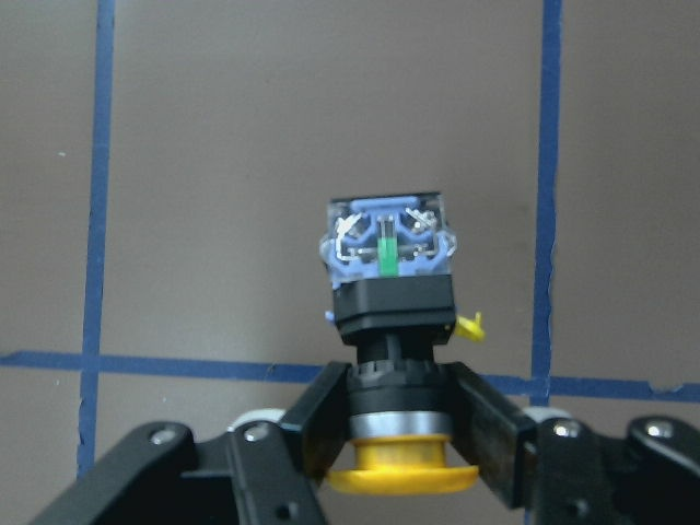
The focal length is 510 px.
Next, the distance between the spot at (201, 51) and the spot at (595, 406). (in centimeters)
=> around 28.1 centimeters
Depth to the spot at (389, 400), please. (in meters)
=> around 0.130 meters
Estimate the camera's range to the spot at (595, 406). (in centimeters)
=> around 26.1 centimeters
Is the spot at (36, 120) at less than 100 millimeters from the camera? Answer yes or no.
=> no
